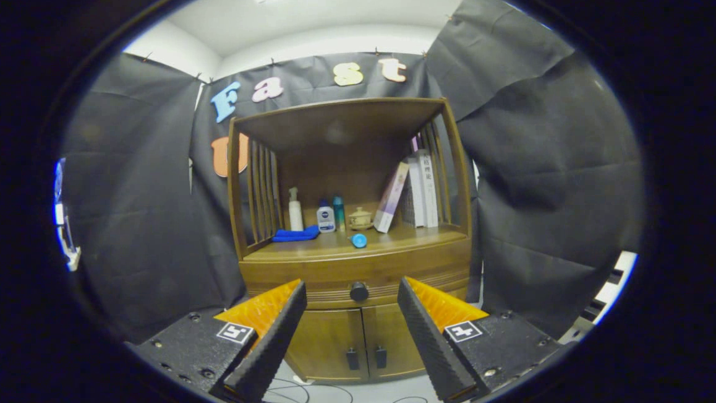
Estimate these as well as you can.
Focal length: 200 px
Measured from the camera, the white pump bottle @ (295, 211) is 0.701m away.
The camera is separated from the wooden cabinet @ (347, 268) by 0.391m.
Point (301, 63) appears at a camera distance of 1.040m.
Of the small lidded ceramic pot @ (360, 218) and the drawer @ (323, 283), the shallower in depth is the drawer.
